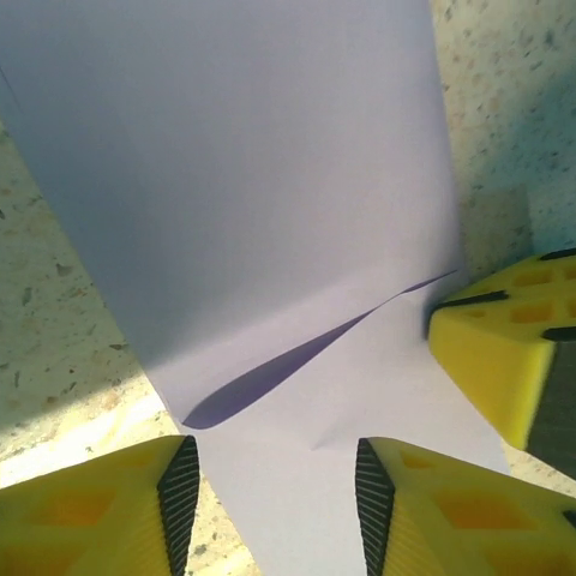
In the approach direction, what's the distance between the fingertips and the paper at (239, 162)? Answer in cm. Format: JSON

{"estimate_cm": 4.3}

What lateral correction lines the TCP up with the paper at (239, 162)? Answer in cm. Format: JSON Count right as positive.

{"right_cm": -0.9}

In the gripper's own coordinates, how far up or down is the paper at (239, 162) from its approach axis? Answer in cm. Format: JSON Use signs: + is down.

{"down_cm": -4.9}

